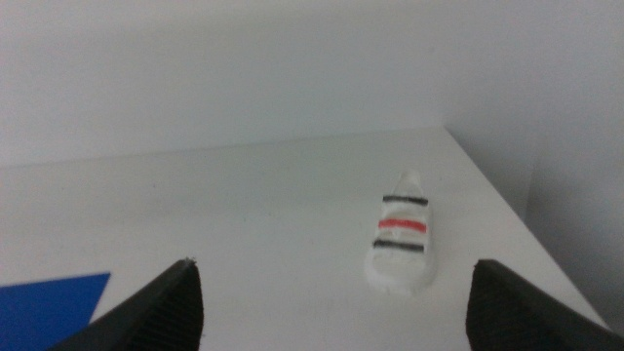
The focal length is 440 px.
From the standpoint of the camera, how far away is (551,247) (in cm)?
67.7

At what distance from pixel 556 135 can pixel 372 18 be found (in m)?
0.317

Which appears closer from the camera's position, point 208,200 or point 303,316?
point 303,316

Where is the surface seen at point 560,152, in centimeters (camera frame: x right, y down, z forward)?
(36.4, -3.6, 63.3)

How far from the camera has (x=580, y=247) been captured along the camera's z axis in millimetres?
612

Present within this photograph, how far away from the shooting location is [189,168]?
1.950 feet

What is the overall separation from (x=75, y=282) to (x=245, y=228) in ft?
0.528

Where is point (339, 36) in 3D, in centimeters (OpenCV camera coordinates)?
(4.5, -18.6, 58.2)

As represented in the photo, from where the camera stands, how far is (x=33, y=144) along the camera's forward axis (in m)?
0.636

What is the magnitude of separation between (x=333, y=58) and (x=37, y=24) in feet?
1.246

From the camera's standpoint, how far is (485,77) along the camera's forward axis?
618 millimetres

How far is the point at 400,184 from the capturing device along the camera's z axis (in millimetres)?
490

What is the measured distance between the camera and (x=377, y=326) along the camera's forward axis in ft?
1.052

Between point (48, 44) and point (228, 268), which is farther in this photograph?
point (48, 44)

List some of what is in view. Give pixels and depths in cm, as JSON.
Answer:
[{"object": "worktop", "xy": [244, 214], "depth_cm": 47.7}, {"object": "shoe", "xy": [400, 239], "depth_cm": 36.8}]

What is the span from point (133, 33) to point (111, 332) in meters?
0.566

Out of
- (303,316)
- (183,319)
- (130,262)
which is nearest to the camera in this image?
(183,319)

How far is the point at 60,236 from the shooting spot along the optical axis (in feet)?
1.555
